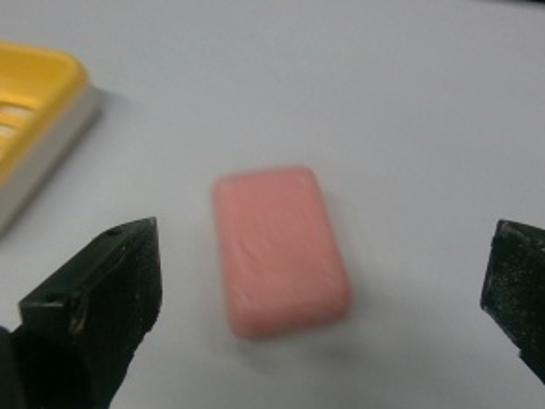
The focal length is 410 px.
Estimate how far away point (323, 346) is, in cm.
18.0
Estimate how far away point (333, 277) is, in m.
0.17
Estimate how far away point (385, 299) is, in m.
0.19
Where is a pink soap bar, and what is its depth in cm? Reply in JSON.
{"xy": [282, 269], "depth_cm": 16.8}
